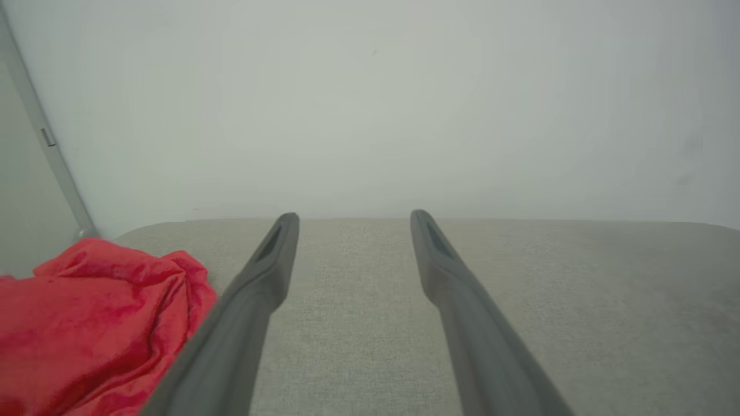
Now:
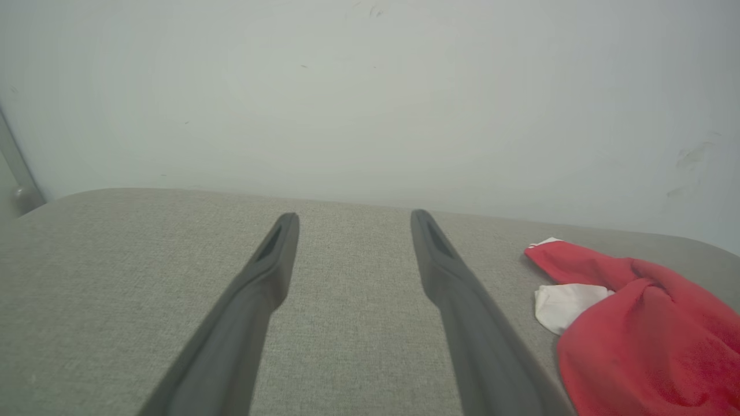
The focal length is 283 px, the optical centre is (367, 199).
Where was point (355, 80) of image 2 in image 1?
[366, 110]
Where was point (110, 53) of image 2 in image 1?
[157, 108]
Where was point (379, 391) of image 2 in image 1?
[410, 360]
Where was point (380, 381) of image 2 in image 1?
[410, 352]
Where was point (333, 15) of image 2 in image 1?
[342, 58]
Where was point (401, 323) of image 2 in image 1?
[424, 309]
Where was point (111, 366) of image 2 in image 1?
hidden
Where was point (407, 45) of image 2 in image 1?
[409, 76]
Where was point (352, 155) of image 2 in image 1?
[369, 175]
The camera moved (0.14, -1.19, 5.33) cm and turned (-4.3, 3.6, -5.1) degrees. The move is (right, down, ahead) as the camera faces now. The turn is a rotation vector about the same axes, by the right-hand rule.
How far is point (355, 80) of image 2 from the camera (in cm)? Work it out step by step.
In image 1: (366, 110)
Lens distortion: small
Without the rotation = (366, 110) rotated by (4.3, -3.6, 5.1) degrees = (357, 85)
Disparity in y = 85 - 80 = 5 px, too small to triangulate
Estimated depth ≈ 48.1 cm
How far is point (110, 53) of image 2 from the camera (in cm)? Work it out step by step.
In image 1: (157, 108)
Lens distortion: too large to triangulate
Estimated depth ≈ 44.2 cm
